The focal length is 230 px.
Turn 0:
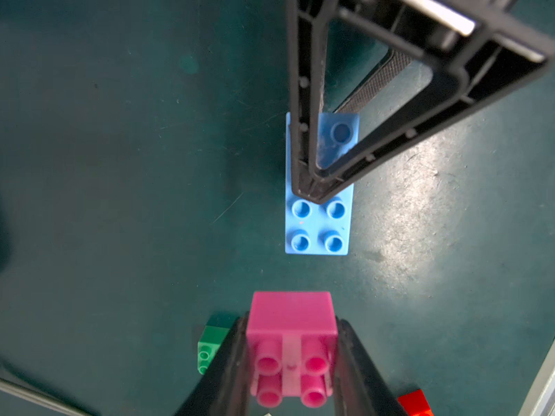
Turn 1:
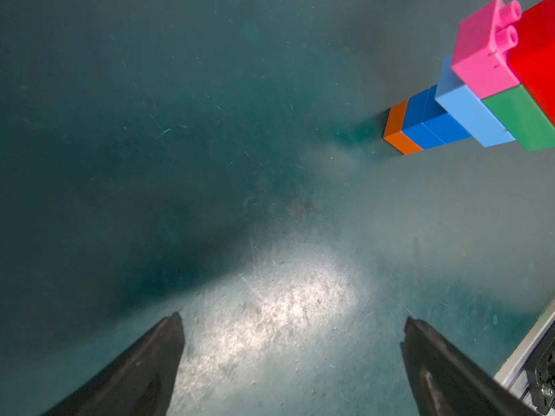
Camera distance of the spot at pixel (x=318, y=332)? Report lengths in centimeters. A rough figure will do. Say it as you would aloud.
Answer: Seventeen centimetres
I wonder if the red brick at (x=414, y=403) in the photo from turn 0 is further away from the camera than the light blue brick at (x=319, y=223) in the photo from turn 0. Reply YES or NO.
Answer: YES
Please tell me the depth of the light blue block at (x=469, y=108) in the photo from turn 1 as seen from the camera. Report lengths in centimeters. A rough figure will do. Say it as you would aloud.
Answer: Thirteen centimetres
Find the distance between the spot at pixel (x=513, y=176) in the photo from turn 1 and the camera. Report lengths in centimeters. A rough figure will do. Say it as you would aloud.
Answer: Twenty-eight centimetres
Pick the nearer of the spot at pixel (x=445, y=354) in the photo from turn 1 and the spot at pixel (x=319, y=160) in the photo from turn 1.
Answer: The spot at pixel (x=445, y=354) in the photo from turn 1
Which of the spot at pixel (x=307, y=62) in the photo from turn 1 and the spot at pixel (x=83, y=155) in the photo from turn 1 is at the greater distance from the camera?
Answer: The spot at pixel (x=307, y=62) in the photo from turn 1
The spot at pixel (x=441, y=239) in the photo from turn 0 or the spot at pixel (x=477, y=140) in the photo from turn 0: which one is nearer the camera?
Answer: The spot at pixel (x=477, y=140) in the photo from turn 0
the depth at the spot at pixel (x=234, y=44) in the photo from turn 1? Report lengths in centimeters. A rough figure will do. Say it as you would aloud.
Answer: Fifteen centimetres
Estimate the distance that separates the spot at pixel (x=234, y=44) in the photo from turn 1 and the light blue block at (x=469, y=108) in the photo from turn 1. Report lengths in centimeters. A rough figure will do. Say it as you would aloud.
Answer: Fifteen centimetres
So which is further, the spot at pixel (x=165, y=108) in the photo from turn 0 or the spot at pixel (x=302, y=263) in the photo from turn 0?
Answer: The spot at pixel (x=302, y=263) in the photo from turn 0
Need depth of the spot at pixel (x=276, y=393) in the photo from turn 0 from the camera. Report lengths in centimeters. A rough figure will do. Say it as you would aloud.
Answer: Eight centimetres
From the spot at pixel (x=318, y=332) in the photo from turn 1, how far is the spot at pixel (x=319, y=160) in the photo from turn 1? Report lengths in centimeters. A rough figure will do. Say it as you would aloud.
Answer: Twelve centimetres
